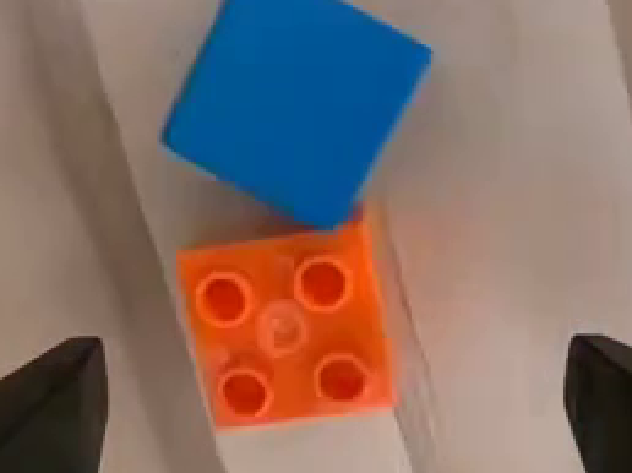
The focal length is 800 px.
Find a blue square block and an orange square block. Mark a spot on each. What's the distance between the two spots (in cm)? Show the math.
Blue square block: pixel (295, 89), depth ≈ 11.8 cm
Orange square block: pixel (287, 322), depth ≈ 12.9 cm
Gap across the image ≈ 3.6 cm
Depth gap = 12.9 − 11.8 = 1.1 cm
Straight-line distance = √(gap across the image² + depth gap²) = √(3.6² + 1.1²) = 3.8 cm
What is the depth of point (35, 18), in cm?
14.8
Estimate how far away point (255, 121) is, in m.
0.118
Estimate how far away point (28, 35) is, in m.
0.149
